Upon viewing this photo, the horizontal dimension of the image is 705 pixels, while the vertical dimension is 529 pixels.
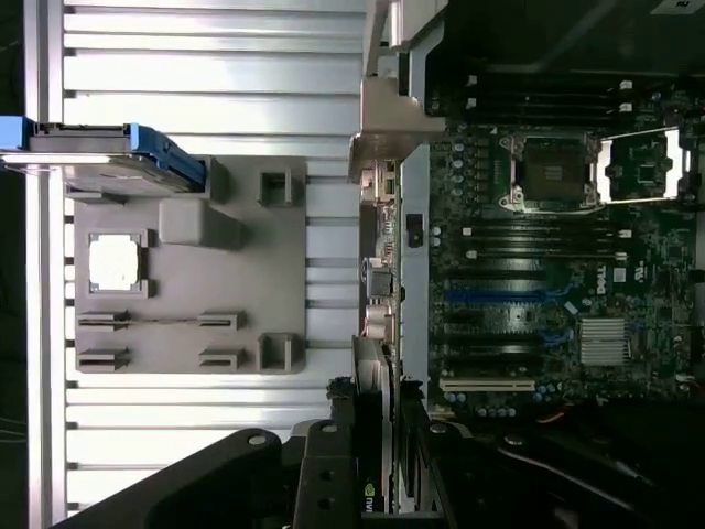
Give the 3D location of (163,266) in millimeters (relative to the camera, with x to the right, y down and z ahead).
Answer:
(-179, -4, 411)

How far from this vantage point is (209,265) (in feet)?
1.351

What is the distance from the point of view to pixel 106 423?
419 mm

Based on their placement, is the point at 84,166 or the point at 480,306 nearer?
the point at 84,166

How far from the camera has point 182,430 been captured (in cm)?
41.8

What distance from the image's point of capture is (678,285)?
0.409 m

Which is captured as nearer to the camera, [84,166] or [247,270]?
[84,166]

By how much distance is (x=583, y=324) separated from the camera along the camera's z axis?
403 millimetres

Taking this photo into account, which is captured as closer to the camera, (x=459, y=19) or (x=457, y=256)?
(x=459, y=19)

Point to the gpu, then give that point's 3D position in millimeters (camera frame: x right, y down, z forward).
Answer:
(373,413), at (7, 46, 137)

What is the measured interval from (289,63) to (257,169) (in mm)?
121

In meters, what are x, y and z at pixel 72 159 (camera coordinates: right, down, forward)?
(-0.171, -0.068, 0.262)

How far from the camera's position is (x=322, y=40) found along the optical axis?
413 mm

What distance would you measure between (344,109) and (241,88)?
100 millimetres

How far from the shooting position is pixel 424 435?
0.107 meters

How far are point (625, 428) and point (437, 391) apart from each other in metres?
0.155

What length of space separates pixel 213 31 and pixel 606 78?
1.229ft

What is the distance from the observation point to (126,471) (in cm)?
41.9
